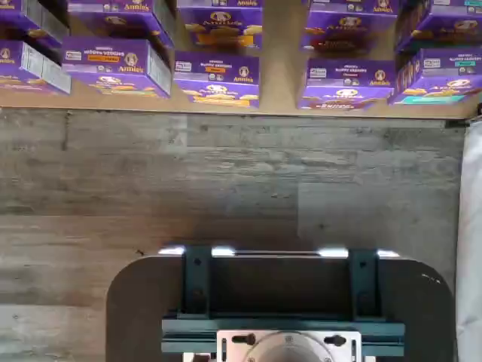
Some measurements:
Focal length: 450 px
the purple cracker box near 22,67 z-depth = 758 mm
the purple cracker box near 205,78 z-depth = 732 mm
